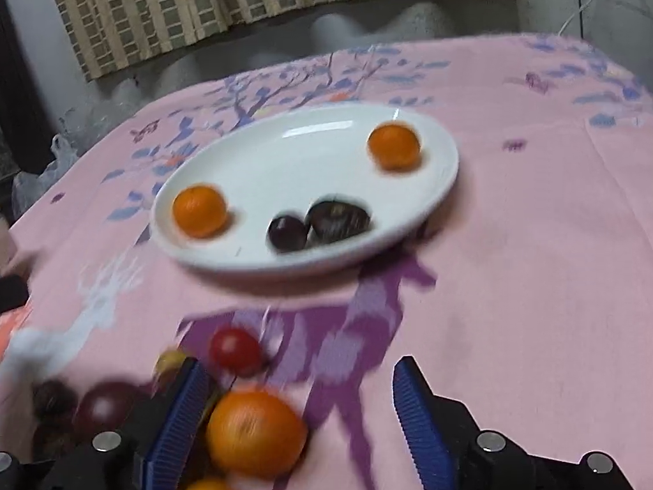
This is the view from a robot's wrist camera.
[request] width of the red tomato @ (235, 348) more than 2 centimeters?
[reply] Yep.
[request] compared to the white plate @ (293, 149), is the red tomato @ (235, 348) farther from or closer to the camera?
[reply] closer
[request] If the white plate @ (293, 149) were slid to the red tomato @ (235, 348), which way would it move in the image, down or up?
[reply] down
